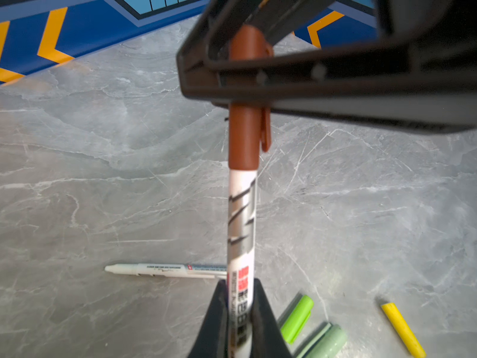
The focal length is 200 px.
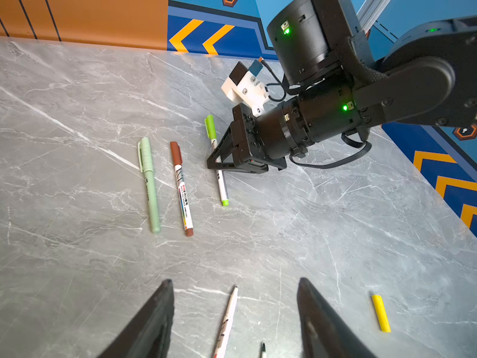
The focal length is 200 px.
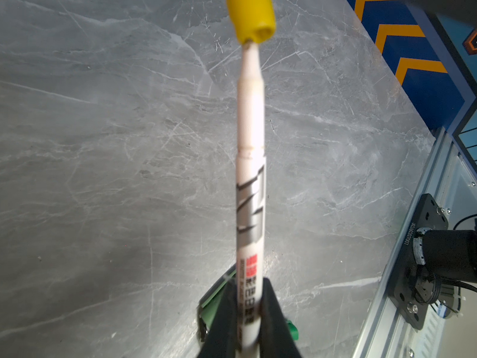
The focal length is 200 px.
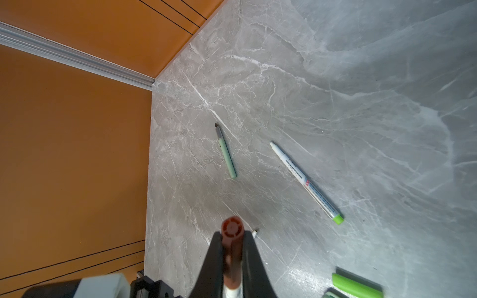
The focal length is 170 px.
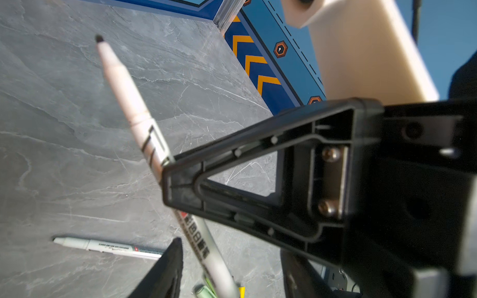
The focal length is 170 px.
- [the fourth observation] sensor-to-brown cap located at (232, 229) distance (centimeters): 8.5
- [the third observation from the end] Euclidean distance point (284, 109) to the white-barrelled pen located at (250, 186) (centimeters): 21.3
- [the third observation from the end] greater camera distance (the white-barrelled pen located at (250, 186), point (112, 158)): point (112, 158)
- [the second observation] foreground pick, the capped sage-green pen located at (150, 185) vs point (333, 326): point (333, 326)
